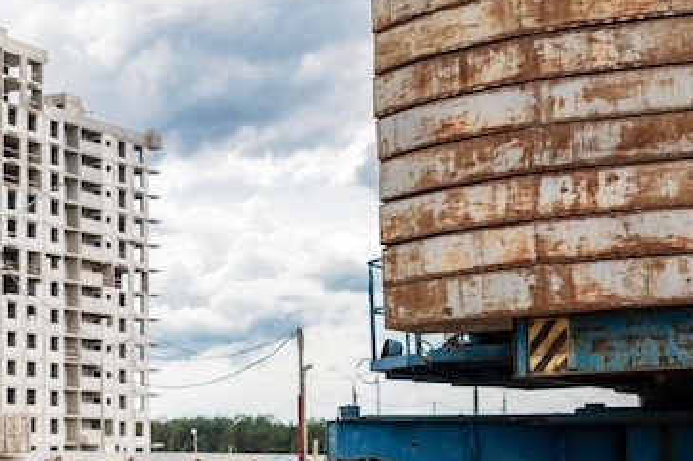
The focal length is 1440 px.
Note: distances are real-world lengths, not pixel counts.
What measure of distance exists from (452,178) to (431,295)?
3.52 ft

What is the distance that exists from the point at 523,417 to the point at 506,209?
2750 millimetres

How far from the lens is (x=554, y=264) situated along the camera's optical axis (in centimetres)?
1170

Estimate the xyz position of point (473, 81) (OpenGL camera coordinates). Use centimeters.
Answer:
(109, 128, -1234)

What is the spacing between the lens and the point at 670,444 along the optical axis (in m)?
13.4

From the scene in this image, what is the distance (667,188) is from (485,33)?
2.20m

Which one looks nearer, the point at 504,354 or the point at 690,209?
the point at 690,209

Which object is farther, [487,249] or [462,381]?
[462,381]

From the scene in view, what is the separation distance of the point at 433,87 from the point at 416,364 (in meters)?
3.30

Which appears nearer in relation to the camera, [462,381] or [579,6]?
[579,6]

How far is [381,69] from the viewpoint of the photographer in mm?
13394

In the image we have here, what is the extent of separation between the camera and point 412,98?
12.9m

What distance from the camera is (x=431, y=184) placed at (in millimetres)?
12647

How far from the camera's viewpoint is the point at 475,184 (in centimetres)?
1222

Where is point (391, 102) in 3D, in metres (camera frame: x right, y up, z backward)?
(0.41, 1.17, -13.21)

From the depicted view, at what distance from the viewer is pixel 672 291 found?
441 inches

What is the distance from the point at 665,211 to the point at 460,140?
2008 mm

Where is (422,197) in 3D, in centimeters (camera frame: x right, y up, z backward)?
(67, 29, -1277)

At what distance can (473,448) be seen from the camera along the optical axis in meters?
14.0

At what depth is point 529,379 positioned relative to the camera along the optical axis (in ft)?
42.1

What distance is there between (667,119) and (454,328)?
2850 mm
